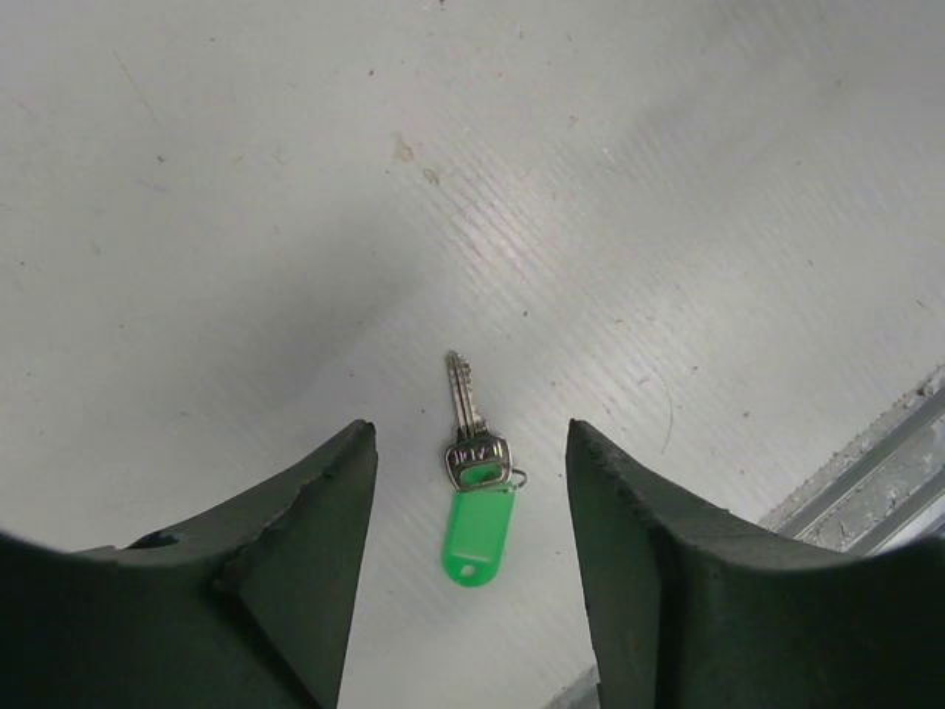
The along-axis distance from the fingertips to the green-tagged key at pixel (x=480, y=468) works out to 0.026 metres.
